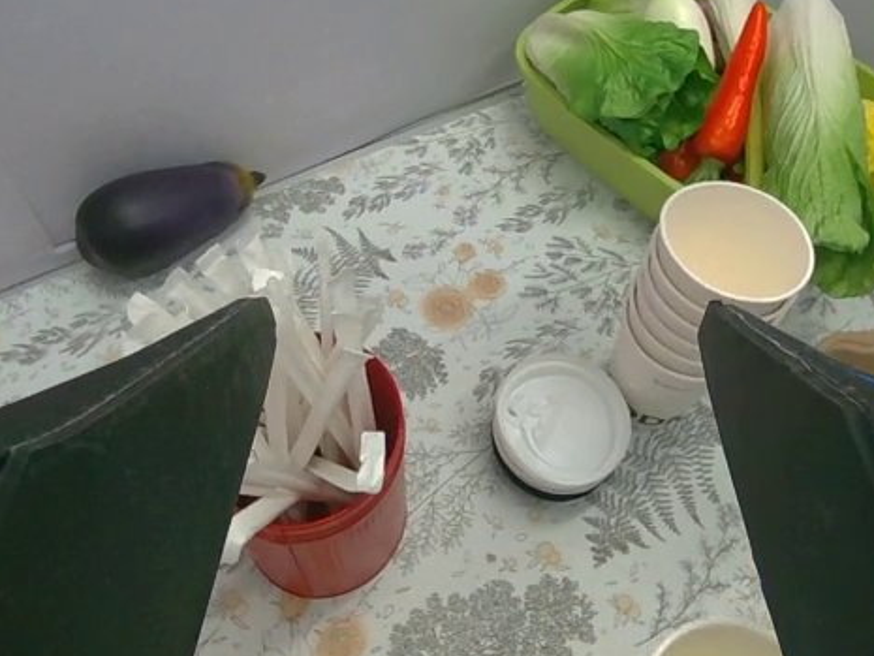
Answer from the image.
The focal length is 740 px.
From the camera, how far is the red cup at [324, 557] (meters)? Reply in plain English.

The red cup at [324, 557] sits about 0.389 m away.

What's the grasp width for the white lid at [561, 416] (meters)? Reply in plain English.

Approximately 0.092 m.

Please tell me the depth of the white lid at [561, 416] as seen from the camera. [meters] Reply in plain English.

That's 0.507 m.

